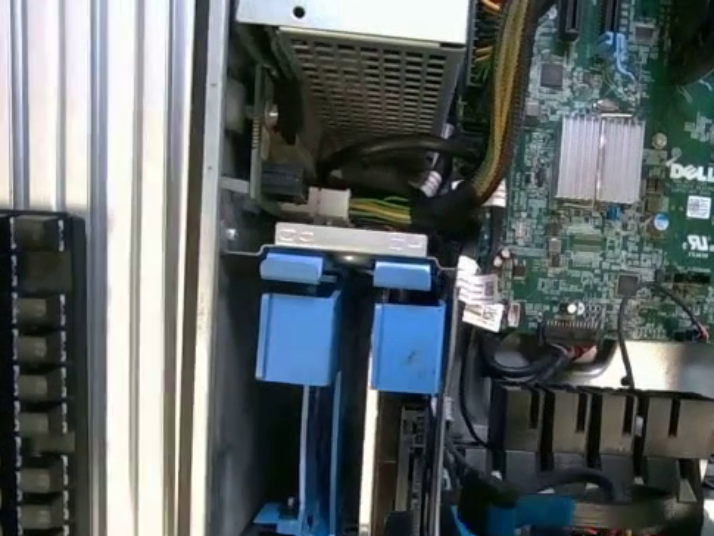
(1) width of the small silver heatsink @ (599, 156) in centimeters?
Solution: 4.3 centimeters
(2) For the green motherboard @ (695, 214) and the disk @ (409, 346), whose distance to the camera is larger?
Solution: the green motherboard
(3) Need depth of the small silver heatsink @ (599, 156) from the camera. I need it in centimeters.
Solution: 30.1 centimeters
